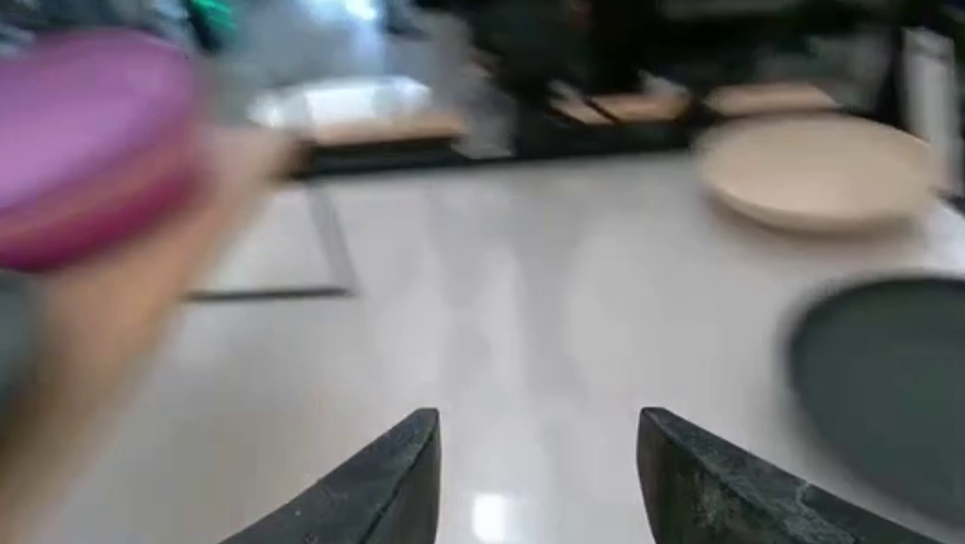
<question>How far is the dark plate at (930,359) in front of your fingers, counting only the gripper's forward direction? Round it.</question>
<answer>Approx. 26 centimetres.</answer>
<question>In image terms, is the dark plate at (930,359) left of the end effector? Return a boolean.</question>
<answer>False</answer>
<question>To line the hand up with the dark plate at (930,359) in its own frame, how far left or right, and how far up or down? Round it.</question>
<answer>Right by 28 centimetres, then down by 9 centimetres.</answer>
